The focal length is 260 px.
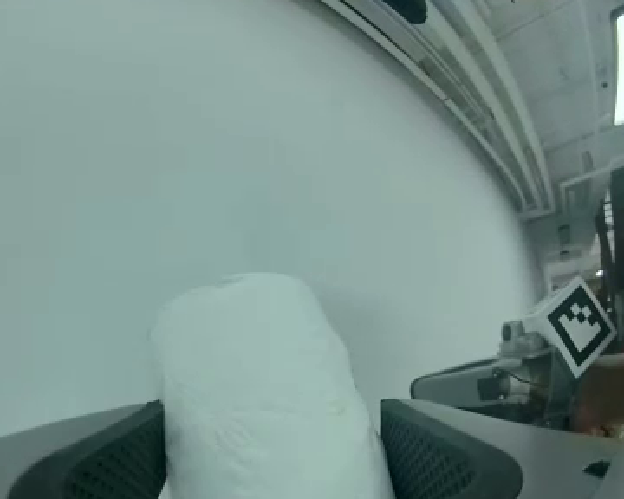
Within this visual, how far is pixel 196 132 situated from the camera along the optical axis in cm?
43.2

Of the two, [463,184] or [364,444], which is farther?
[463,184]

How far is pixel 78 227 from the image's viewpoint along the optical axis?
0.27 m

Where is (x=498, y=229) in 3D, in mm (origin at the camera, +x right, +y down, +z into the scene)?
(1301, -167, 1683)

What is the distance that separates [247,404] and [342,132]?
752 mm

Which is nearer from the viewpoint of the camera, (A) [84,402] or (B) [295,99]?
(A) [84,402]

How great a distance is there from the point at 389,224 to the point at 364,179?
141 millimetres

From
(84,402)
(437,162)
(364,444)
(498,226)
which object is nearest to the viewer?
(364,444)

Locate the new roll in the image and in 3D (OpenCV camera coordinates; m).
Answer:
[260, 413], at (-0.015, 0.051, 0.070)

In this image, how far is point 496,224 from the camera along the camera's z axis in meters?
1.68

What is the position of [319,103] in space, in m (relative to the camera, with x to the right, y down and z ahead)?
(0.029, -0.406, 0.694)

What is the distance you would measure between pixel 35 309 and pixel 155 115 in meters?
0.36

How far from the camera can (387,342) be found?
614 mm

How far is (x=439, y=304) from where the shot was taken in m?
0.84

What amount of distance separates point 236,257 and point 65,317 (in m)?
0.27

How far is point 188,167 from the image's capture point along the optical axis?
40.3 cm

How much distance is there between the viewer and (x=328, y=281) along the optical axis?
1.756 feet

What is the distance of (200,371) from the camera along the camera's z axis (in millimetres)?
76
